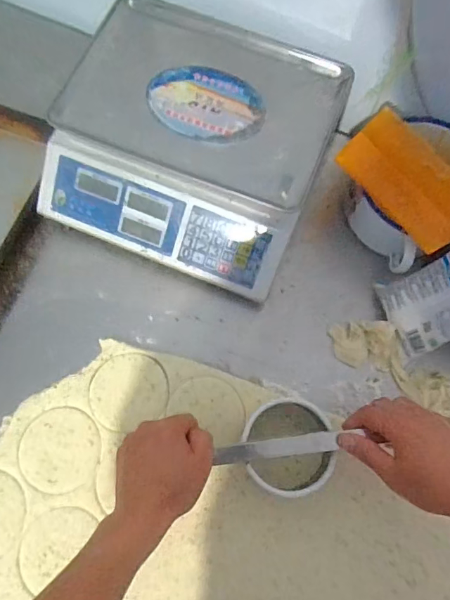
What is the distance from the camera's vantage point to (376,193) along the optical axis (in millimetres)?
550

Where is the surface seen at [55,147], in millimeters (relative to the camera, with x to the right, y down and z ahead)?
(-217, -196, 575)

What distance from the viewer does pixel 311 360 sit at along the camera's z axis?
61.0 cm

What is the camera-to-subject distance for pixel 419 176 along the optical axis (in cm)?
56.5

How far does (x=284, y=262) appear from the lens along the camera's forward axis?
2.086ft

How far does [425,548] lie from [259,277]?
376mm

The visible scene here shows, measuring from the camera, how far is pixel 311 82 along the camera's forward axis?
22.64 inches

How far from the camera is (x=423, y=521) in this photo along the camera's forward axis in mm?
533

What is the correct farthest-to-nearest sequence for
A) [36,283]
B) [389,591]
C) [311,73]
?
[36,283] → [311,73] → [389,591]

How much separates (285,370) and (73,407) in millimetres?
277

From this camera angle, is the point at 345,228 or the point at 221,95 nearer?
the point at 221,95

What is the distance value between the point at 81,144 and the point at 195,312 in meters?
0.261

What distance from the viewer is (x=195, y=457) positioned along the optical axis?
45.4 centimetres

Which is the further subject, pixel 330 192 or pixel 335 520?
pixel 330 192

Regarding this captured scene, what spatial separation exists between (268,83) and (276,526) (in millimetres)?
557

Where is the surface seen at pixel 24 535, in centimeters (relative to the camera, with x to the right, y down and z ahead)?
(-23.3, 27.4, 52.3)

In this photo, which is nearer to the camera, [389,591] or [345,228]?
[389,591]

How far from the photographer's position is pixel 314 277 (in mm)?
630

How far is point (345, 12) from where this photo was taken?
2.005 ft

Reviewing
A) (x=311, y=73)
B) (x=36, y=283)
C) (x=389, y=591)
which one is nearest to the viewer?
(x=389, y=591)

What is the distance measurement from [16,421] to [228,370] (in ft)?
0.900

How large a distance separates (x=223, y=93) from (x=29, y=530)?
1.919 ft

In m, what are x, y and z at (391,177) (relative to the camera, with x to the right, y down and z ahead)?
(0.210, -0.154, 0.562)
